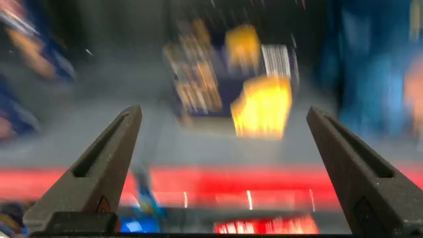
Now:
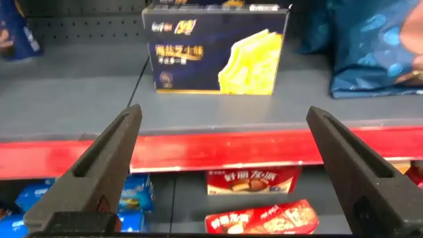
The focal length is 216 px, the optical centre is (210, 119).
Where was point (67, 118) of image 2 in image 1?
hidden
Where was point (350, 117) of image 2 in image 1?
hidden
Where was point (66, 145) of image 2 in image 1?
hidden
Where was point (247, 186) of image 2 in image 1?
hidden
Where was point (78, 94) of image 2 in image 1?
hidden
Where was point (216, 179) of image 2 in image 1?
hidden
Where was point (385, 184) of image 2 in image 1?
on the gripper
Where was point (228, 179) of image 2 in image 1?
hidden
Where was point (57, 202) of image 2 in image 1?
on the gripper
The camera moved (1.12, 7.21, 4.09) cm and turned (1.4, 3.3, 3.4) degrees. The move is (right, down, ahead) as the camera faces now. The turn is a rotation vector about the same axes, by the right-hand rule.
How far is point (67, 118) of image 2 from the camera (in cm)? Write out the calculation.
In image 1: hidden, so can't triangulate
Depth by eye: about 27.0 cm
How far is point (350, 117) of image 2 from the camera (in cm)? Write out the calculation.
In image 1: hidden, so can't triangulate
Depth by eye: about 26.9 cm
